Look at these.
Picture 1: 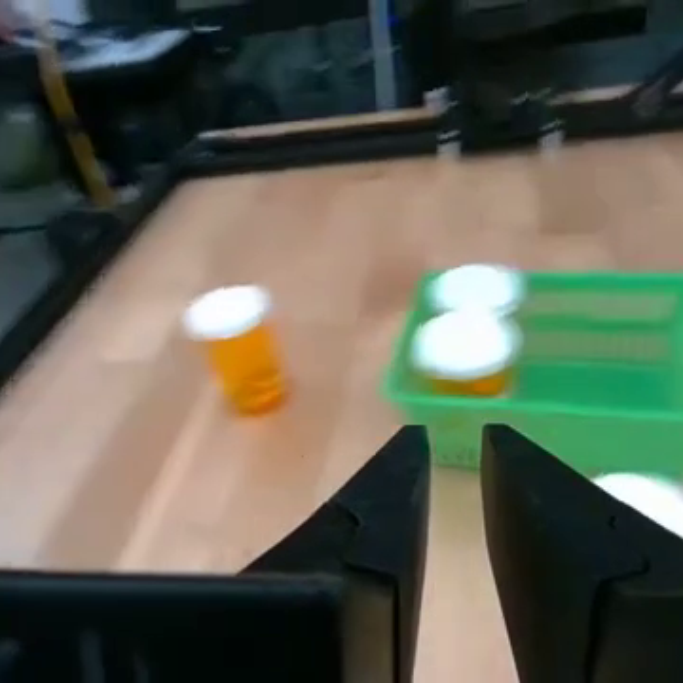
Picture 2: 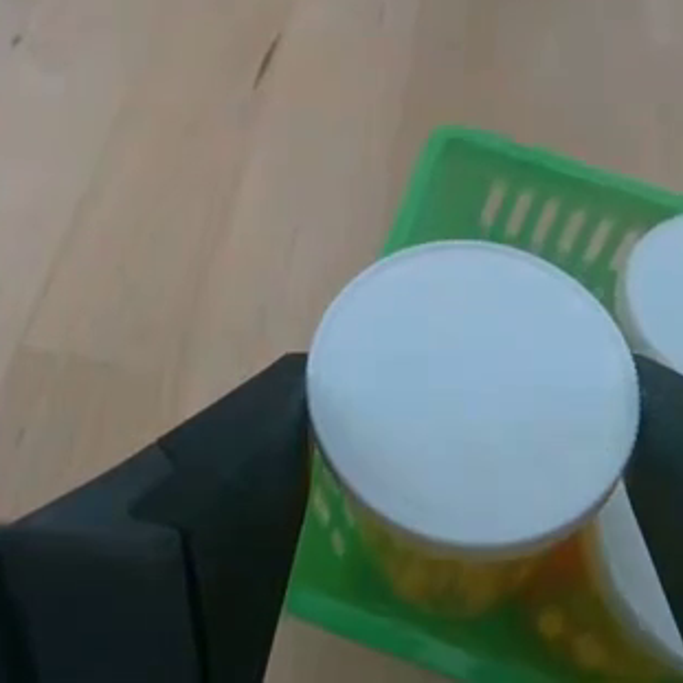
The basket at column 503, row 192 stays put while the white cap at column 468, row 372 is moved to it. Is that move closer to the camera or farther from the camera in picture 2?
farther
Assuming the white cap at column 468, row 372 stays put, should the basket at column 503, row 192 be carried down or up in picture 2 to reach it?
down
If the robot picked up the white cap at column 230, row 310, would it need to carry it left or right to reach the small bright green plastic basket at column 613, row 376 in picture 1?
right
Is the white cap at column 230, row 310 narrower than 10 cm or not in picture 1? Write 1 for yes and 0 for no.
1
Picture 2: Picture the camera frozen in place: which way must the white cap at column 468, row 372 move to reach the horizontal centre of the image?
left
